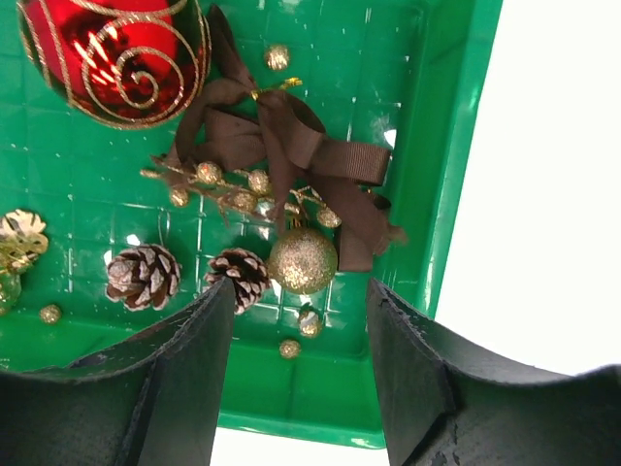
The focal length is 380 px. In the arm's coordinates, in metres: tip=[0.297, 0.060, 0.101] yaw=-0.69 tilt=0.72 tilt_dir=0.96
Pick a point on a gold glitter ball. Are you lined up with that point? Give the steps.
Gold glitter ball: at (303, 262)
Where the gripper would land, going straight down: (308, 258)
Gap right in the image ≈ -0.003 m
Gap up in the image ≈ -0.001 m
Image right, in the arm's axes = (cos(yaw), sin(yaw)) = (cos(-0.69), sin(-0.69)) = (0.771, -0.637)
Image up, in the arm's axes = (-sin(yaw), cos(yaw)) = (0.637, 0.771)
Move = gap right × image right + gap up × image up = -0.003 × (0.771, -0.637) + (-0.001) × (0.637, 0.771) = (-0.003, 0.001) m
New position = tip + move = (0.297, 0.060) + (-0.003, 0.001) = (0.294, 0.061) m
Distance to move = √((-0.003)² + 0.001²) = 0.003 m
Lined up (within 0.02 m)? 0.003 < 0.02, so yes
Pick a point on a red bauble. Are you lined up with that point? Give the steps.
Red bauble: at (126, 60)
Where the gripper would land, going straight down: (308, 258)
Gap right in the image ≈ -0.074 m
Gap up in the image ≈ 0.089 m
Image right, in the arm's axes = (cos(yaw), sin(yaw)) = (cos(-0.69), sin(-0.69)) = (0.771, -0.637)
Image up, in the arm's axes = (-sin(yaw), cos(yaw)) = (0.637, 0.771)
Move = gap right × image right + gap up × image up = -0.074 × (0.771, -0.637) + 0.089 × (0.637, 0.771) = (0.000, 0.116) m
New position = tip + move = (0.297, 0.060) + (0.000, 0.116) = (0.297, 0.176) m
Distance to move = √(0.000² + 0.116²) = 0.116 m
Lined up (within 0.02 m)? 0.116 ≥ 0.02, so no
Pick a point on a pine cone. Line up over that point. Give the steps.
Pine cone: at (146, 272)
Where the gripper would land, going straight down: (308, 258)
Gap right in the image ≈ -0.089 m
Gap up in the image ≈ -0.009 m
Image right, in the arm's axes = (cos(yaw), sin(yaw)) = (cos(-0.69), sin(-0.69)) = (0.771, -0.637)
Image up, in the arm's axes = (-sin(yaw), cos(yaw)) = (0.637, 0.771)
Move = gap right × image right + gap up × image up = -0.089 × (0.771, -0.637) + (-0.009) × (0.637, 0.771) = (-0.074, 0.050) m
New position = tip + move = (0.297, 0.060) + (-0.074, 0.050) = (0.223, 0.110) m
Distance to move = √((-0.074)² + 0.050²) = 0.089 m
Already lined up (within 0.02 m)? 0.089 ≥ 0.02, so no
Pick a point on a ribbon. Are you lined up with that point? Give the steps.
Ribbon: at (287, 135)
Where the gripper would land, going straight down: (308, 258)
Gap right in the image ≈ -0.010 m
Gap up in the image ≈ 0.063 m
Image right, in the arm's axes = (cos(yaw), sin(yaw)) = (cos(-0.69), sin(-0.69)) = (0.771, -0.637)
Image up, in the arm's axes = (-sin(yaw), cos(yaw)) = (0.637, 0.771)
Move = gap right × image right + gap up × image up = -0.010 × (0.771, -0.637) + 0.063 × (0.637, 0.771) = (0.032, 0.055) m
New position = tip + move = (0.297, 0.060) + (0.032, 0.055) = (0.329, 0.115) m
Distance to move = √(0.032² + 0.055²) = 0.064 m
Lined up (within 0.02 m)? 0.064 ≥ 0.02, so no
